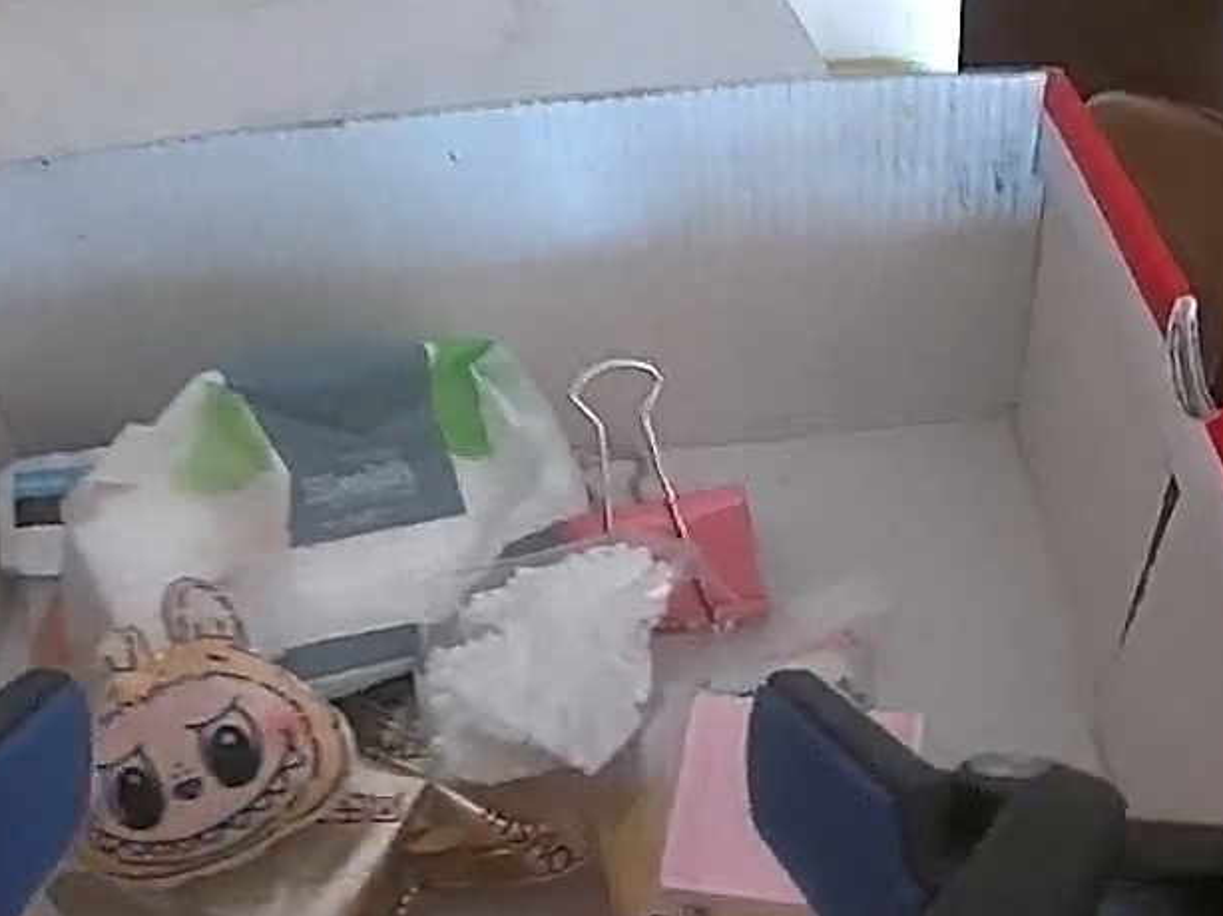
> In a frame centered on the white fluffy wad with image x pointing right, is the x coordinate of the bunny-eared doll positive or negative?
negative
> Someone faces the lens and wants the white fluffy wad. Starting from the bunny-eared doll, which way should they reach, their right or left?
left
